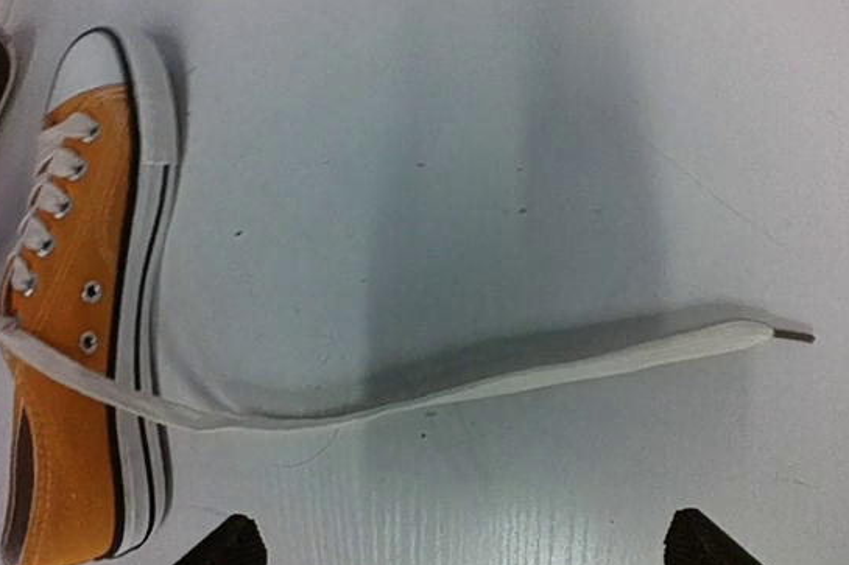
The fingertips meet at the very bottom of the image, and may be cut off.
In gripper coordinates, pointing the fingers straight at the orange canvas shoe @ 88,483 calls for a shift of 14.7 cm to the left and 5.5 cm down.
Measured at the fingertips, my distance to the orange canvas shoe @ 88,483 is 16.3 cm.
